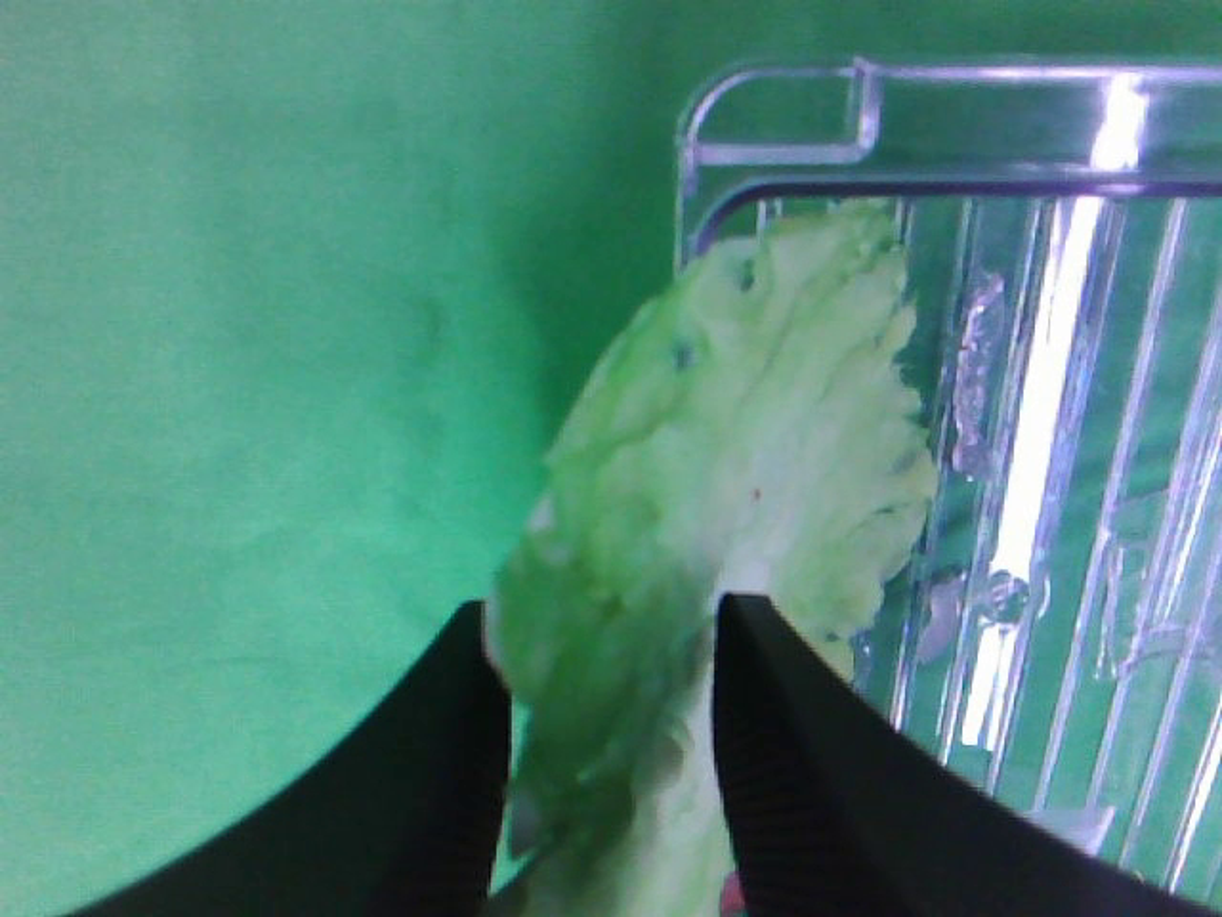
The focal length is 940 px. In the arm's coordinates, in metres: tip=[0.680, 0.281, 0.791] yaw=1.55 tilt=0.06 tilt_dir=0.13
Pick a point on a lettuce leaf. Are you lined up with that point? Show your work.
Lettuce leaf: at (745, 478)
Going straight down, the gripper lands at: (606, 664)
Offset right in the picture ≈ 0.018 m
Offset up in the picture ≈ 0.022 m
Picture right, in the arm's axes = (cos(yaw), sin(yaw)) = (cos(1.55), sin(1.55)) = (0.021, 1.000)
Picture up, in the arm's axes = (-sin(yaw), cos(yaw)) = (-1.000, 0.021)
Move = offset right * picture right + offset up * picture up = 0.018 * (0.021, 1.000) + 0.022 * (-1.000, 0.021) = (-0.022, 0.018) m
Goal = tip + move = (0.680, 0.281) + (-0.022, 0.018) = (0.658, 0.299) m
Distance to move = sqrt((-0.022)^2 + 0.018^2) = 0.028 m
Lined up (within 0.02 m)? 0.028 >= 0.02, so no
